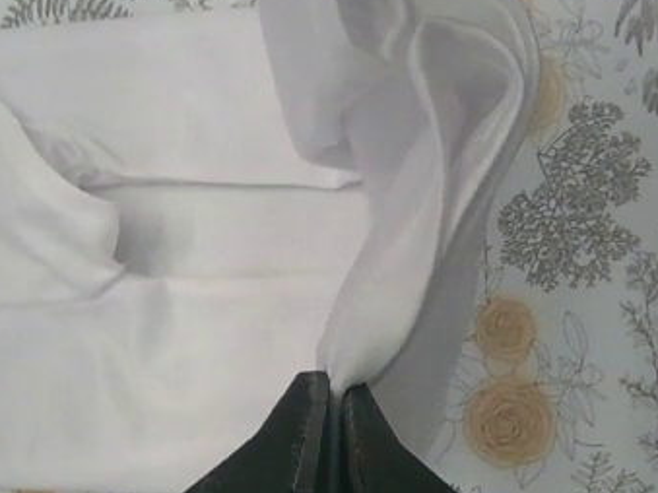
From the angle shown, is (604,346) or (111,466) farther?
(111,466)

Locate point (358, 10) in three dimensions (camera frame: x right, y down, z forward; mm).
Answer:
(6, -48, 160)

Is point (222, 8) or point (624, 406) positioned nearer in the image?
point (624, 406)

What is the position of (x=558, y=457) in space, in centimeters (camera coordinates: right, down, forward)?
(10.0, 9.2, 32.4)

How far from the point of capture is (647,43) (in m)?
0.336

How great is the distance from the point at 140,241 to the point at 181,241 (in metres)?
0.022

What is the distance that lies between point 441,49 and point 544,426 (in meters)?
0.217

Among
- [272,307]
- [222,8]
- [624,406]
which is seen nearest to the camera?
[624,406]

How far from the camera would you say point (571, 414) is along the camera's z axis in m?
0.325

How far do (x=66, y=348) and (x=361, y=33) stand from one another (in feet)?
0.911

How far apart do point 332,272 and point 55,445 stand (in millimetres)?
166

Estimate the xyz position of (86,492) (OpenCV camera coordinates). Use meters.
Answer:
(-0.120, 0.122, 0.370)

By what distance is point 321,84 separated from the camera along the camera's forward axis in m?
0.169

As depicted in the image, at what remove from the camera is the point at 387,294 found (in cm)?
15.3

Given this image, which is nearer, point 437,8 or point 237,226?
point 437,8

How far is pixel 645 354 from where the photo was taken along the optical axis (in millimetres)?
321

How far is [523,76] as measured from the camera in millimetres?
159

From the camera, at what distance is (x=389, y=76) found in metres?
0.162

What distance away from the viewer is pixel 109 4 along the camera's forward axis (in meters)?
0.397

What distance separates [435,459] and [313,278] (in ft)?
0.326

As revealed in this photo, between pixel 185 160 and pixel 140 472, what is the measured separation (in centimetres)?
15.4

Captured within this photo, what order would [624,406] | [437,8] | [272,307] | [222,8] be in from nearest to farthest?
[437,8], [624,406], [272,307], [222,8]

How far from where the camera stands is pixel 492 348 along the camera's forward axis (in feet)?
1.100
